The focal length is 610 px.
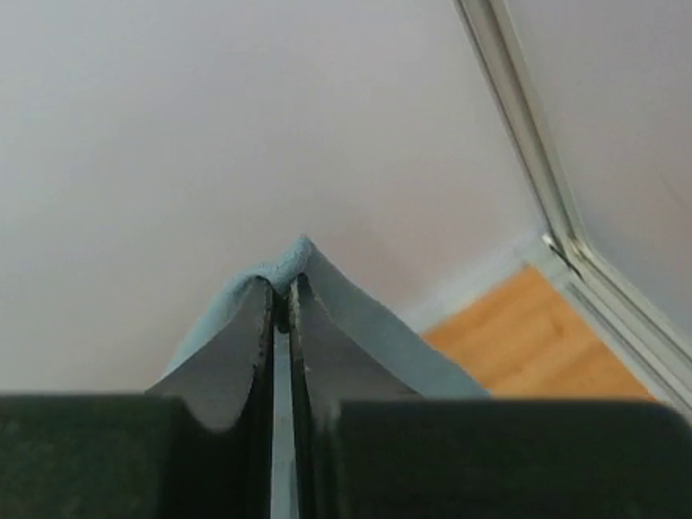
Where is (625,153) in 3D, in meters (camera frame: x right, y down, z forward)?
(0.211, -0.082, 0.477)

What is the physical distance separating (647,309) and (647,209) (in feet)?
0.600

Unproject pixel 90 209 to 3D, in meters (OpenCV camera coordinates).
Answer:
(-0.225, -0.043, 0.517)

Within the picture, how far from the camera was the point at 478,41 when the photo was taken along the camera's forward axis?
53.5cm

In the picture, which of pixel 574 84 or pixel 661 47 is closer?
pixel 661 47

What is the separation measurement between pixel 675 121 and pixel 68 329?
542mm

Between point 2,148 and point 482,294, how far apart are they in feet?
1.739

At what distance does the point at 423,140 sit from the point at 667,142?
23.5 cm

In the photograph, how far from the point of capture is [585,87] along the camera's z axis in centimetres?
46.1

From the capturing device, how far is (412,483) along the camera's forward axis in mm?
34

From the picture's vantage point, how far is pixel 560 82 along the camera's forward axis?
0.492 meters

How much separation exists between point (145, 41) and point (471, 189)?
0.373 meters

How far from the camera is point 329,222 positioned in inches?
24.48

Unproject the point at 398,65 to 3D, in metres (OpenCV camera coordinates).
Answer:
(0.046, -0.173, 0.536)

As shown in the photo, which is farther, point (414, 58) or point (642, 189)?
point (414, 58)

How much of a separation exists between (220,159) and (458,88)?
23.3 centimetres

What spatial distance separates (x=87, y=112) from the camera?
462mm

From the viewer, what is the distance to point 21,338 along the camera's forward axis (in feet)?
1.889

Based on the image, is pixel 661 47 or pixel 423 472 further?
pixel 661 47

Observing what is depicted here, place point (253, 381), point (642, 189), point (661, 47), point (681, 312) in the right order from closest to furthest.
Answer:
1. point (253, 381)
2. point (661, 47)
3. point (642, 189)
4. point (681, 312)

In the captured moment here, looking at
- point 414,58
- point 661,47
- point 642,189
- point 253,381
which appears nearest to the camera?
point 253,381

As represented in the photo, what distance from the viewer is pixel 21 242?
0.512 m

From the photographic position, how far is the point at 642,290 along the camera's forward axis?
0.648 meters
